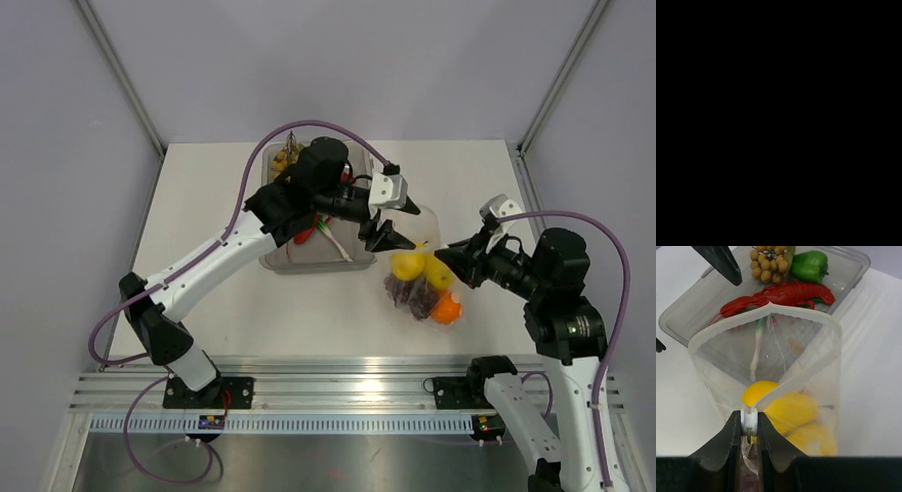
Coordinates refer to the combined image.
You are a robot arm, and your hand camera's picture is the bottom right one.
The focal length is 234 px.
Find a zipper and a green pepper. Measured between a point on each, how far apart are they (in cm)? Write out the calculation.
Zipper: at (750, 417), depth ≈ 13.1 cm
Green pepper: at (809, 265), depth ≈ 54.9 cm
Offset across the image ≈ 33.3 cm
Depth offset = 54.9 − 13.1 = 41.8 cm
Total distance = √(offset across the image² + depth offset²) = √(33.3² + 41.8²) = 53.4 cm
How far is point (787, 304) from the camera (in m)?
0.554
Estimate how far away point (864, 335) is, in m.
0.530
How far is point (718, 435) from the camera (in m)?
0.102
